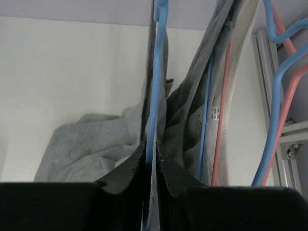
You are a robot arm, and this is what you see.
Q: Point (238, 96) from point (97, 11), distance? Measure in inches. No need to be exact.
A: ~18 inches.
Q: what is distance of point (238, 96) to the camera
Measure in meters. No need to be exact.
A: ~0.56 meters.
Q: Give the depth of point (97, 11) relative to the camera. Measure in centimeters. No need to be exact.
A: ~53 centimeters.
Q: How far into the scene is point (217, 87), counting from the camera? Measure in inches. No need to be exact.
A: ~9 inches.
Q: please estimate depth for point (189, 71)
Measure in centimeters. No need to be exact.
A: ~30 centimeters.
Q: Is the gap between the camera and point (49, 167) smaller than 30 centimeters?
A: No.
